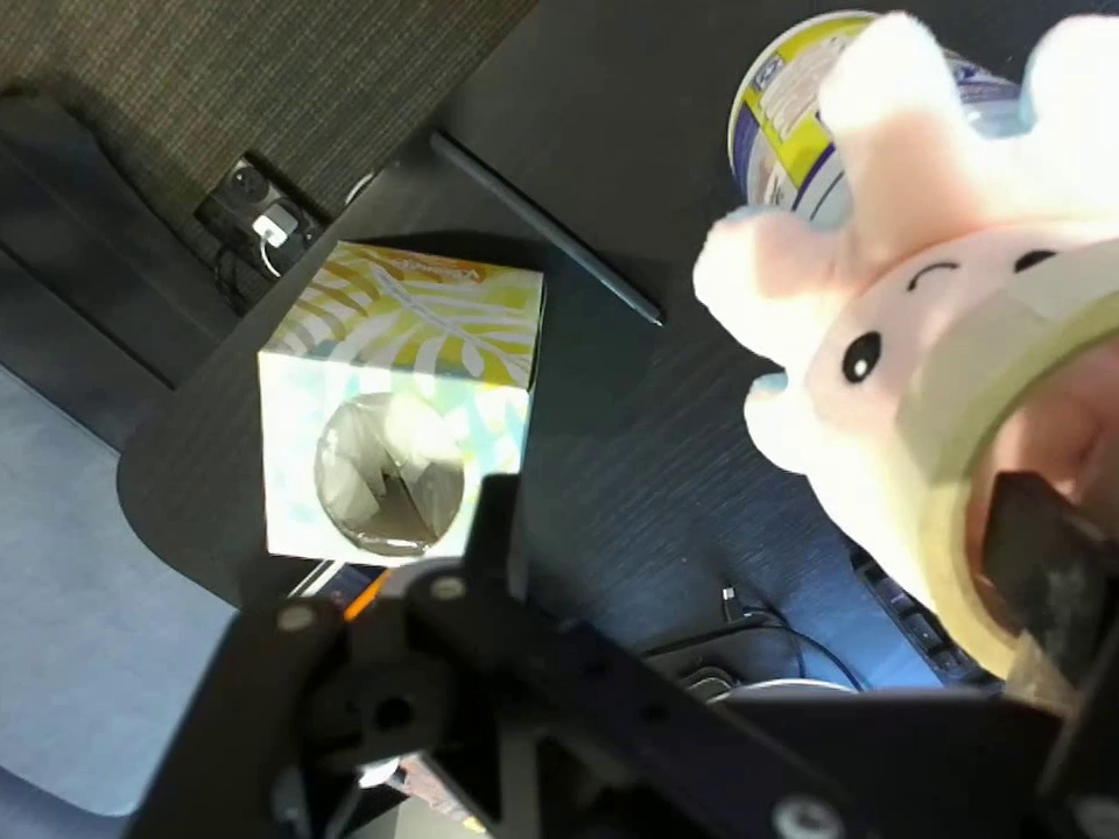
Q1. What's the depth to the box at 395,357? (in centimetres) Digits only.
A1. 36.8

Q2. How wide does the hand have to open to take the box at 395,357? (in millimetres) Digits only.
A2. 113

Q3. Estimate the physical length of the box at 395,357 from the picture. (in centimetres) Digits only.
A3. 16.3

